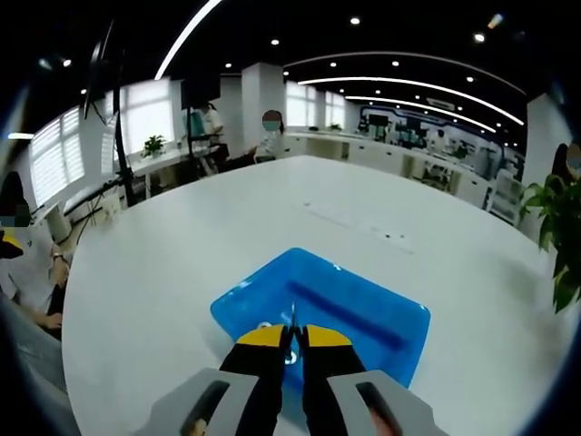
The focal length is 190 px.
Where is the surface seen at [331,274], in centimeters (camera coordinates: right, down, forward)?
(4.0, 4.3, 19.5)

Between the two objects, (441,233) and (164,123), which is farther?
(164,123)

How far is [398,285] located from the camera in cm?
23.1

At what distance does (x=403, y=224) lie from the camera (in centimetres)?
37.6

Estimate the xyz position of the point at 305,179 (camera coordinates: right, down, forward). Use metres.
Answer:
(0.041, -0.181, 0.627)

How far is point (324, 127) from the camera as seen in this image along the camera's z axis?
5.554 meters

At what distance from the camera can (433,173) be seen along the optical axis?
10.822ft

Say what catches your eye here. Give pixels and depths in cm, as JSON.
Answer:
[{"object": "container", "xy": [363, 313], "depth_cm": 18.2}]

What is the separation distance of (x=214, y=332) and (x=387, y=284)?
224 millimetres

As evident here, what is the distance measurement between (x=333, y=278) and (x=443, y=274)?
0.209 metres

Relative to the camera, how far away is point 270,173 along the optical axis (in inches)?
27.71

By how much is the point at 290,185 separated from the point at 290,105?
5381 mm

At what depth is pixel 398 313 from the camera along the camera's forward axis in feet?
0.508

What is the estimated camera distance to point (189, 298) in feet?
0.694

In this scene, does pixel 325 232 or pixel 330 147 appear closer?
pixel 325 232

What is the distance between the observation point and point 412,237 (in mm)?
332

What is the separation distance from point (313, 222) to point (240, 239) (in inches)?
5.68

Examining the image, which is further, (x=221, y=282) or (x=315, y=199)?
(x=315, y=199)
